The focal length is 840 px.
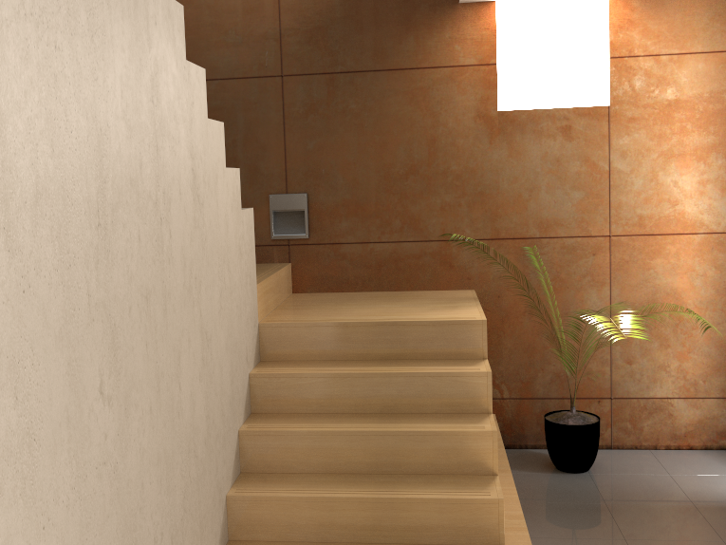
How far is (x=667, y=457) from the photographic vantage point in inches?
186

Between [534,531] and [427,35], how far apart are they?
8.69 feet

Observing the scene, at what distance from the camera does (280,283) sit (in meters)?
4.53

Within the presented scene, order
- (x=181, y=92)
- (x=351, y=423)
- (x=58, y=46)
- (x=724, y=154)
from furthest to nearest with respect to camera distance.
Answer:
(x=724, y=154), (x=351, y=423), (x=181, y=92), (x=58, y=46)

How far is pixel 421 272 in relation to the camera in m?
4.84

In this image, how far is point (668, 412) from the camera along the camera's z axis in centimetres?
483

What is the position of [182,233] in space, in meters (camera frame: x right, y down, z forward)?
(-0.59, -0.13, 2.73)

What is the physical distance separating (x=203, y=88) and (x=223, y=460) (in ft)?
4.59

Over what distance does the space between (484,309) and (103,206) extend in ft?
10.2

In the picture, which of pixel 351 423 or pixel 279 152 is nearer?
pixel 351 423

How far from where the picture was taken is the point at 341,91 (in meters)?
4.76

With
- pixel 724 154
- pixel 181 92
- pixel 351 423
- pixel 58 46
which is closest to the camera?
pixel 58 46

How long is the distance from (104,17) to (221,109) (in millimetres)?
2756

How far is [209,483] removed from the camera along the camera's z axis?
3.00m

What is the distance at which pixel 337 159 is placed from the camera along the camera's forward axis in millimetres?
4807

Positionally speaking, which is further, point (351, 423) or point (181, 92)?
point (351, 423)

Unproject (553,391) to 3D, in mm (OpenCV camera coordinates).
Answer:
(1079, 674, 4863)

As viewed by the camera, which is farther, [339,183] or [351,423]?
[339,183]

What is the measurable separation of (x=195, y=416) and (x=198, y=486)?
243 millimetres

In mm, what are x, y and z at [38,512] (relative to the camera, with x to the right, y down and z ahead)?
(-660, 487, 1689)

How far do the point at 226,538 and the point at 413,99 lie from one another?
8.62 feet

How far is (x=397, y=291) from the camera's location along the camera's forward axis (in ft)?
15.9

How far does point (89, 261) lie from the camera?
6.46 feet
